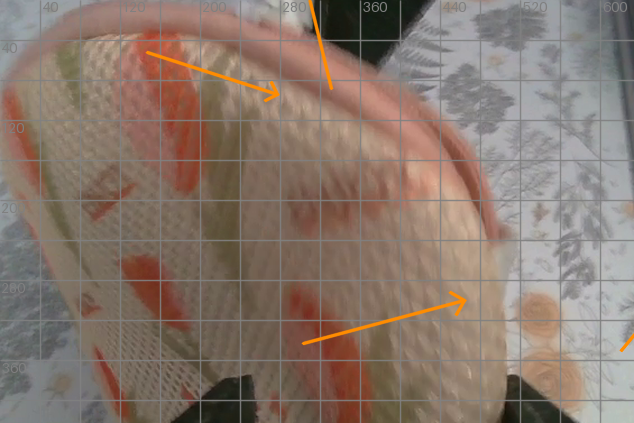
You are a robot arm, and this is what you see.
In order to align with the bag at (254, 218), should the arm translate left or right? Confirmed: left.
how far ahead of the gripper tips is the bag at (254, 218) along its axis Roughly 12 millimetres.
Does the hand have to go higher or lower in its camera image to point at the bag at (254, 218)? Head up to aim at the bag at (254, 218).
